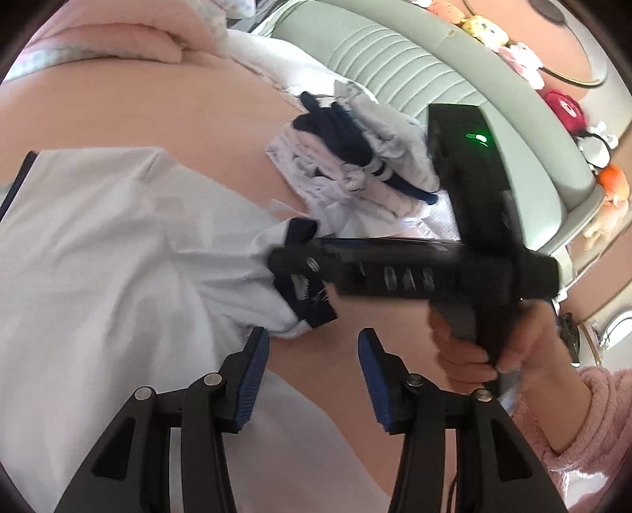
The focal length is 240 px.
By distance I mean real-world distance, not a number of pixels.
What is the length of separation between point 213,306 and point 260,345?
0.148ft

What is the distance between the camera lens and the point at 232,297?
13.6 centimetres

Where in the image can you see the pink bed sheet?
[130,107]

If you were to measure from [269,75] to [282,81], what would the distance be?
0.159ft

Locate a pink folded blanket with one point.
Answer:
(130, 40)

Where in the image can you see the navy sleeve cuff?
[304, 233]

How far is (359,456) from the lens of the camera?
5.16 inches

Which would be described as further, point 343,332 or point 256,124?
point 256,124

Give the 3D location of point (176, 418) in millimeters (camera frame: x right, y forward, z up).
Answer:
(-45, 60, -50)

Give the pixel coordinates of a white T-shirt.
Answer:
(111, 245)

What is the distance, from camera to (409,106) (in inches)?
24.24

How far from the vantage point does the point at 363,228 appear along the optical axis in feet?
0.72

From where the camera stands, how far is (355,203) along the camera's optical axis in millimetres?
201

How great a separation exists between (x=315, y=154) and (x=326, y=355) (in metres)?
0.17

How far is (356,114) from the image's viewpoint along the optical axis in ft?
0.56

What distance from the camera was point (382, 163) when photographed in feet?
0.58

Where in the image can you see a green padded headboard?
(395,59)

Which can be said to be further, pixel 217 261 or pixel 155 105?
pixel 155 105

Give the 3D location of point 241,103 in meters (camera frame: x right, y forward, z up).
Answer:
(-0.112, 0.309, 0.261)

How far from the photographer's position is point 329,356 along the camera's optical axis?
6.54 inches

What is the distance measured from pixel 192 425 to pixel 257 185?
0.21m

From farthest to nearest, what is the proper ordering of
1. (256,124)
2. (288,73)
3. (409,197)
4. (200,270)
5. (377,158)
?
1. (288,73)
2. (256,124)
3. (409,197)
4. (377,158)
5. (200,270)
